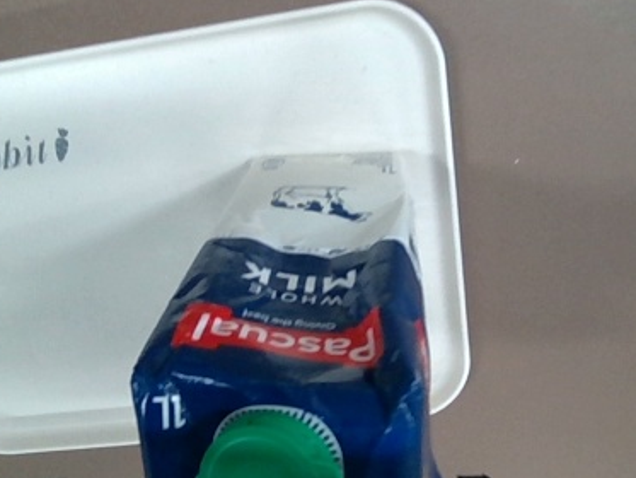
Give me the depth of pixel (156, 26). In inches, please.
roughly 12.2 inches
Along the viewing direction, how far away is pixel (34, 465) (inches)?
roughly 15.6 inches
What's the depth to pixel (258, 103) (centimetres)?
roughly 31.4 centimetres
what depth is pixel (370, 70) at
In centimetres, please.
roughly 30.6 centimetres
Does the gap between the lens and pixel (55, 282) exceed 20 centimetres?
yes
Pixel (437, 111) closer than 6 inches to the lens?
no
